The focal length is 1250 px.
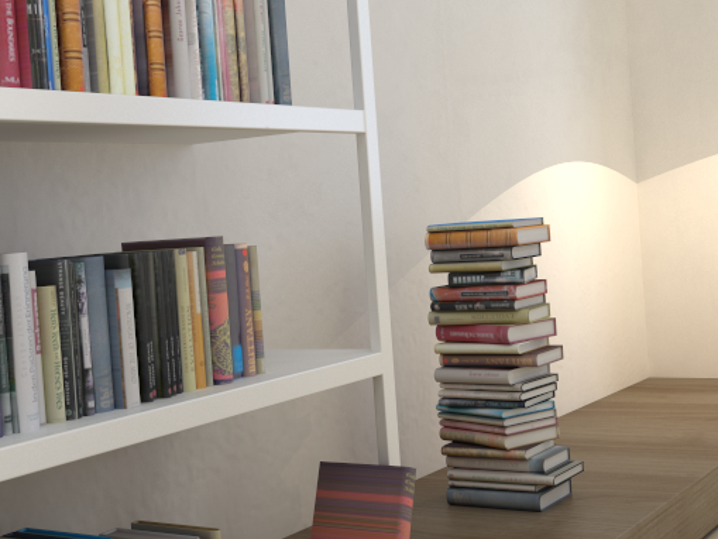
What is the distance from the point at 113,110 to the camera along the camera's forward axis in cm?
179

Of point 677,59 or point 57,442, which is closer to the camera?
point 57,442

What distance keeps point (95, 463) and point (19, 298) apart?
0.76 metres

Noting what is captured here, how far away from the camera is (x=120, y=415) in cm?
180

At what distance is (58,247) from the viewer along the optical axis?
7.58 ft

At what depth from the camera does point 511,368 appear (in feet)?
9.91

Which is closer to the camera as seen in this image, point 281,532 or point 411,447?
point 281,532

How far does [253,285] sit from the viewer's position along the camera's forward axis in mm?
2174

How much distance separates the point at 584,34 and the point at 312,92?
1.88 m

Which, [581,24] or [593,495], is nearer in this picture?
[593,495]

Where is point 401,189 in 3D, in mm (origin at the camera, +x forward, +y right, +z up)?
(3429, 115, 218)

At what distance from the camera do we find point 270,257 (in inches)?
114

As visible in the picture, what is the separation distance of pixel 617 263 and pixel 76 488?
2.96 metres

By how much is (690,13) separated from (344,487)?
3.15 metres

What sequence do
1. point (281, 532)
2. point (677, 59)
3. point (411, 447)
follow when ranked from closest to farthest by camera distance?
point (281, 532) → point (411, 447) → point (677, 59)

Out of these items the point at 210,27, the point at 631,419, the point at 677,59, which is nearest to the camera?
the point at 210,27

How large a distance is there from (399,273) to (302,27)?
29.3 inches

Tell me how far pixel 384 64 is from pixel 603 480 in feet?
4.07

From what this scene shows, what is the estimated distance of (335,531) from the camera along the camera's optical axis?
2395mm

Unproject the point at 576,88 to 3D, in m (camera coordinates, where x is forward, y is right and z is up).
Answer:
(4.55, 0.78, 0.66)

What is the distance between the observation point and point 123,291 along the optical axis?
6.09 feet

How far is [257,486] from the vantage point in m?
2.82

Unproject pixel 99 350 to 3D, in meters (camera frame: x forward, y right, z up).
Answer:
(1.84, -0.38, -0.12)
